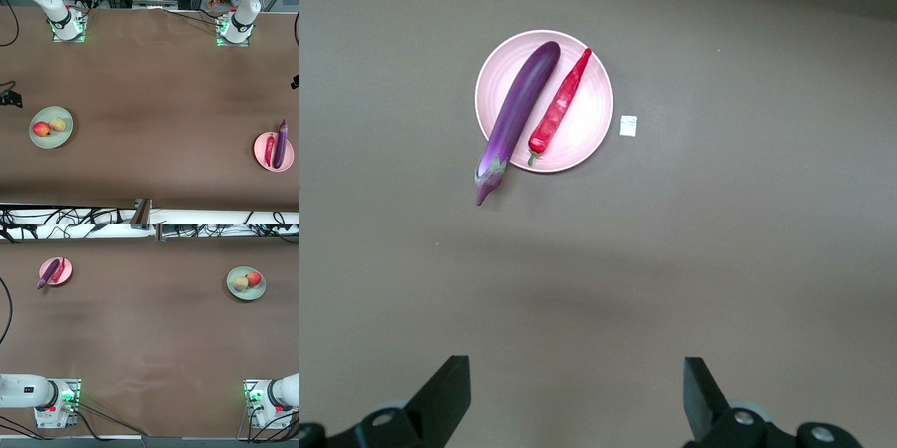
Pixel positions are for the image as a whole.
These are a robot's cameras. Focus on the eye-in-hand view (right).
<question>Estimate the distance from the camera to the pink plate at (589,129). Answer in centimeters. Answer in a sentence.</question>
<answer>The distance between the lens and the pink plate at (589,129) is 54.1 centimeters.</answer>
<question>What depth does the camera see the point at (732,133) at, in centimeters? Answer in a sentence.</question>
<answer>The distance from the camera to the point at (732,133) is 55.3 centimeters.</answer>
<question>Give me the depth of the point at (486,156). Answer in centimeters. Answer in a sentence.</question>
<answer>Looking through the camera, the point at (486,156) is about 49.6 centimeters away.</answer>
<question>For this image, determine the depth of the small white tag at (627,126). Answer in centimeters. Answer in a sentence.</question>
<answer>From where the picture was taken, the small white tag at (627,126) is about 54.9 centimeters away.</answer>
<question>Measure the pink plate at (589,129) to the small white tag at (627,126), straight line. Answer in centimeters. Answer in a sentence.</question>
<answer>The real-world distance between the pink plate at (589,129) and the small white tag at (627,126) is approximately 5.8 centimeters.</answer>
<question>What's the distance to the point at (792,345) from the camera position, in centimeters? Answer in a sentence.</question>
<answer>The distance between the lens and the point at (792,345) is 60.4 centimeters.</answer>
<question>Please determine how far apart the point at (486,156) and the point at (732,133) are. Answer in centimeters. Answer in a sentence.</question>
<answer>Measured in 3D, the distance from the point at (486,156) to the point at (732,133) is 36.6 centimeters.</answer>
